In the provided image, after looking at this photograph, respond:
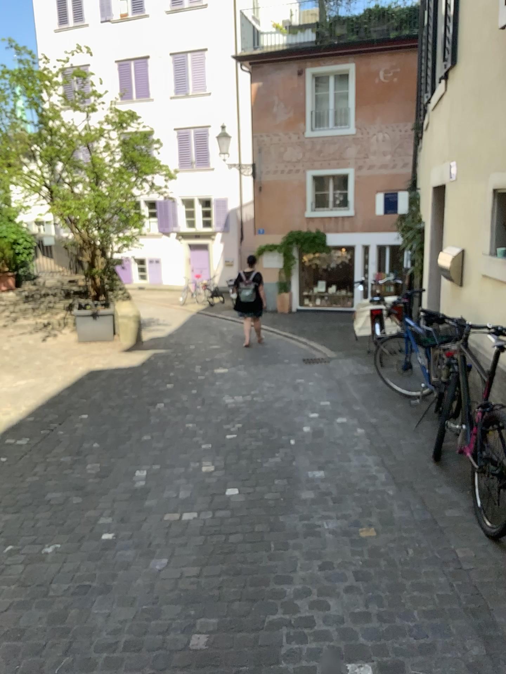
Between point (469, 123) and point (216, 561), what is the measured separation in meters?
3.85

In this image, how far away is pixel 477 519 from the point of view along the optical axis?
3.16 meters

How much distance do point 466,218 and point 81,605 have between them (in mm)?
4043

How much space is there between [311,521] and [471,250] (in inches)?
105

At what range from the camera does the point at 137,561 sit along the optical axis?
291 centimetres

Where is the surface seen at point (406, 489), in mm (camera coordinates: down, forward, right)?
(976, 3584, 957)

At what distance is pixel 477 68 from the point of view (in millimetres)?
4395

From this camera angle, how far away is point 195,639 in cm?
229

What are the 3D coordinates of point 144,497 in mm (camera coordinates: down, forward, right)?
(1049, 3664, -703)

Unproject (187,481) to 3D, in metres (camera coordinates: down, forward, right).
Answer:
(1.00, 3.88, -0.46)

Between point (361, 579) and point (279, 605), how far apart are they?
421mm

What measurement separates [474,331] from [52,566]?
3.39m

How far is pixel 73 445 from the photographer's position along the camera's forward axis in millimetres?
4750

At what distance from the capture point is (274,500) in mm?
3527

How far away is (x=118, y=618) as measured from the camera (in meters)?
2.45

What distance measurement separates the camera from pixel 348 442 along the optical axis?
4500 mm

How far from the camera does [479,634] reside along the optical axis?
2.25 m
